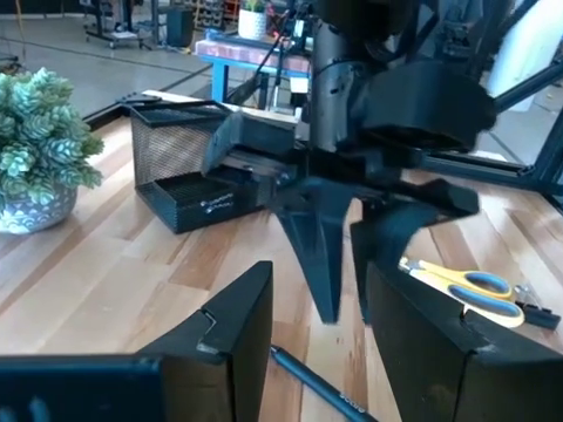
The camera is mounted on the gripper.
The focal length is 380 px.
Input: How far is the potted plant at (6,142) from my fingertips? Round it.
Output: 0.30 m.
Input: How far is the black organizer at (194,201) from my fingertips? Round it.
Output: 0.30 m.
